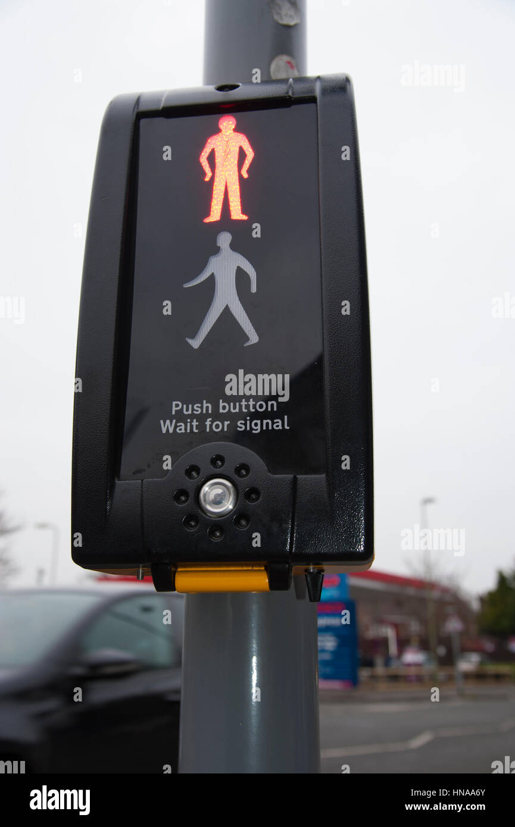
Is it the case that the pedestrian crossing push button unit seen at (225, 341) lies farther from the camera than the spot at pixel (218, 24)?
No
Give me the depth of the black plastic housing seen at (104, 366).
Approx. 91.4 cm
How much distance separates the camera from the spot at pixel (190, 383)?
Approx. 90.4 cm
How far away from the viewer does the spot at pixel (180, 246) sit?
Approx. 94.9 cm
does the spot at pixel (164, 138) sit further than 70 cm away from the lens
Yes
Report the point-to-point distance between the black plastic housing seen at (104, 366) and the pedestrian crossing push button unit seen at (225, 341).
Approx. 9.8 cm
